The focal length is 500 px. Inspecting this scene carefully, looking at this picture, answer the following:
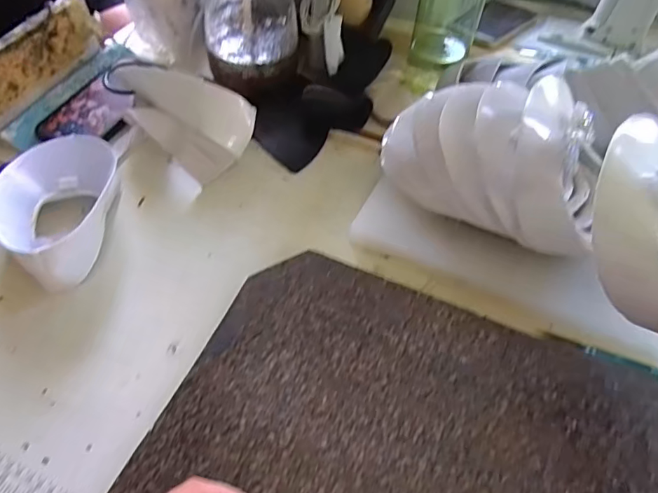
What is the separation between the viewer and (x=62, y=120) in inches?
22.35

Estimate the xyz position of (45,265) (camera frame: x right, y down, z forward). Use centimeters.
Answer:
(-24.6, 1.7, 42.6)

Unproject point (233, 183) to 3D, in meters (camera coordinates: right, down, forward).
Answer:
(-0.104, -0.067, 0.540)

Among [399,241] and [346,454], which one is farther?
[399,241]

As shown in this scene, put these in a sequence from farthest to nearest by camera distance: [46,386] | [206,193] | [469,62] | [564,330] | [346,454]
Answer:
1. [469,62]
2. [206,193]
3. [564,330]
4. [46,386]
5. [346,454]

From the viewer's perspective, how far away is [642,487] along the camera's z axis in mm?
360

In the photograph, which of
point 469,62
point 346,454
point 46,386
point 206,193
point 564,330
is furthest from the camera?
point 469,62

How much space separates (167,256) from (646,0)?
0.662m

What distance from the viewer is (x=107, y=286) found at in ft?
1.517

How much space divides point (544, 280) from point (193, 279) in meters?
0.322

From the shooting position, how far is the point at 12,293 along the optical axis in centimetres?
45.4

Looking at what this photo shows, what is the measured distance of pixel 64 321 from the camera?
0.441 m

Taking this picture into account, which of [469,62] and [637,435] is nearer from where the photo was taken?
[637,435]

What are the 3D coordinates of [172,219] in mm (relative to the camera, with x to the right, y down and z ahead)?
(-162, -27, 512)

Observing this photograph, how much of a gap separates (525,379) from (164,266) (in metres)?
0.335

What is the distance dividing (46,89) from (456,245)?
0.515 meters

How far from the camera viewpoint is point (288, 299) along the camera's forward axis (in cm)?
44.3

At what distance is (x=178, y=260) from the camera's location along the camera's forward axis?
477 millimetres

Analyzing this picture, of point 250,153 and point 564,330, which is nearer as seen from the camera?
point 564,330

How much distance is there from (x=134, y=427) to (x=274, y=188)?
27.6cm

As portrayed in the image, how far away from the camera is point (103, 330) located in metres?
0.434

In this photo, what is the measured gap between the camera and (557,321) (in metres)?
0.452

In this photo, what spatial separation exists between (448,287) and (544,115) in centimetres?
17.0
